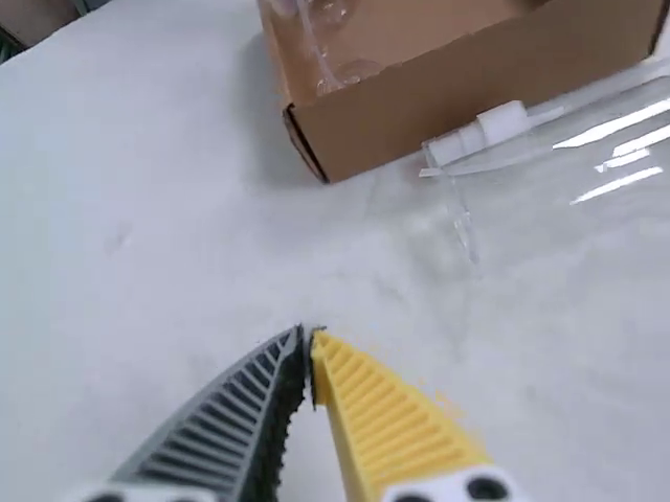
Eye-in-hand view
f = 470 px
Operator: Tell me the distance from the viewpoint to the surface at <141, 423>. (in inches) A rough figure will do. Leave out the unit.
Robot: 10
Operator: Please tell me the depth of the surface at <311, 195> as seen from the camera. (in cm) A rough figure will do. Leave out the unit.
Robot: 29
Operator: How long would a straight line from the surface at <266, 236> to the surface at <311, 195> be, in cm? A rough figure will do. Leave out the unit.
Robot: 4
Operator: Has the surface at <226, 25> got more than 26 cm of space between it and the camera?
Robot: Yes.
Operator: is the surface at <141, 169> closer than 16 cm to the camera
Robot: No.
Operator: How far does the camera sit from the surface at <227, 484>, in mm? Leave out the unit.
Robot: 80
